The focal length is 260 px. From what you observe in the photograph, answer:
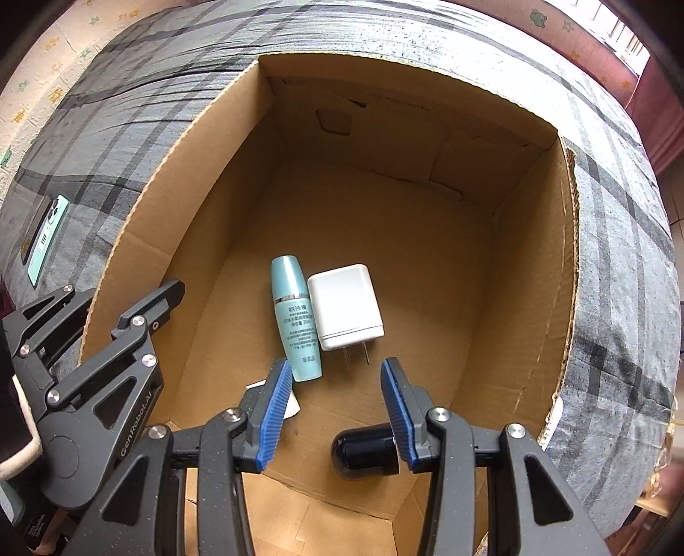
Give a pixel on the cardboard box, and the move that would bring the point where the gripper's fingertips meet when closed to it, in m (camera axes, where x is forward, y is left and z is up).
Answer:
[180, 180], offset (-0.008, 0.091, 0.103)

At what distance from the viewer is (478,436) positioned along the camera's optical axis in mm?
69

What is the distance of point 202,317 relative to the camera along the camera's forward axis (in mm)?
200

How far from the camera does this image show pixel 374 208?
209 millimetres

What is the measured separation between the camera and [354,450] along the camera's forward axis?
0.137 metres

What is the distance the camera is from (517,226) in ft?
0.504

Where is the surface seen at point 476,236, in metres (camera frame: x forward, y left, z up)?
(0.200, -0.119, 0.051)

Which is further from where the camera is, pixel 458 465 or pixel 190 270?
pixel 190 270

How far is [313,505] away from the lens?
15.4 centimetres

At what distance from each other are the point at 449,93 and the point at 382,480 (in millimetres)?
274

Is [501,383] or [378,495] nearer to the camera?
[501,383]

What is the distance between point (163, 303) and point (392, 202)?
7.36 inches

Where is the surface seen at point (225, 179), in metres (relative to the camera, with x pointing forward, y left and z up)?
(0.162, 0.079, 0.083)

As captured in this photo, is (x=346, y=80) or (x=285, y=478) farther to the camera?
(x=285, y=478)

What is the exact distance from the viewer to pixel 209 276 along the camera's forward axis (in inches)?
7.61

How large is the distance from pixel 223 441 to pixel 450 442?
0.065 meters

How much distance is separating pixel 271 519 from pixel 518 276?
224 millimetres

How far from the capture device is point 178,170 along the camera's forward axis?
117 mm
